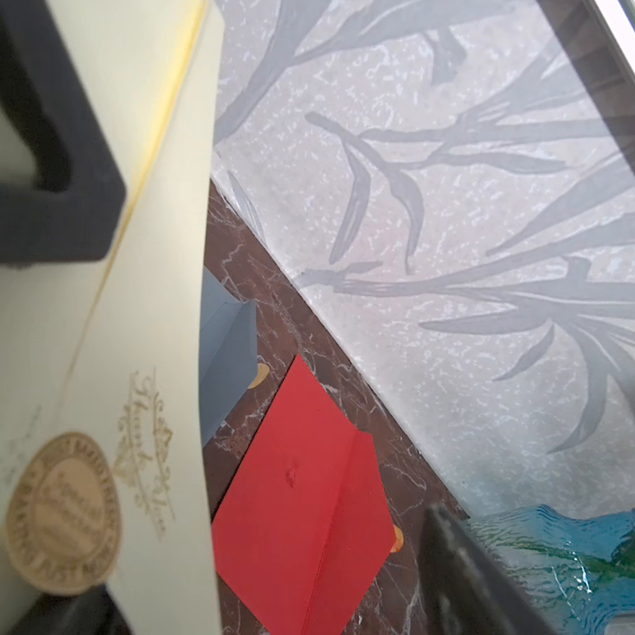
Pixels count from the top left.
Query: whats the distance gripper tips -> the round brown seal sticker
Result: 1.8 inches
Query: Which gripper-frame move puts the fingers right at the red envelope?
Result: 0.8 inches right, 10.1 inches down, 7.1 inches forward
